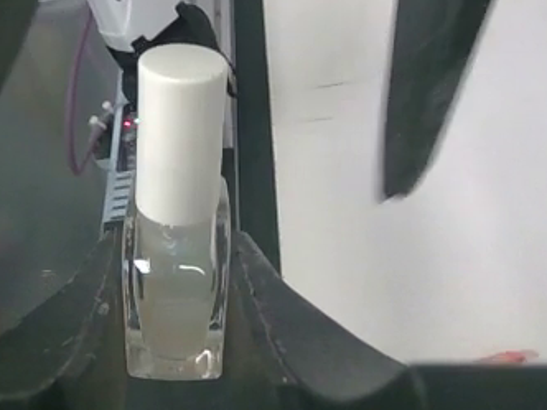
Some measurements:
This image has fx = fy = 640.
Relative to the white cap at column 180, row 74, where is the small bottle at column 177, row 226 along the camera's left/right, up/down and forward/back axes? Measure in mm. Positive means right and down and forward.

-1, 26, 12

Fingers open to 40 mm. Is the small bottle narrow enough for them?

Yes

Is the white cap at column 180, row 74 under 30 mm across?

Yes

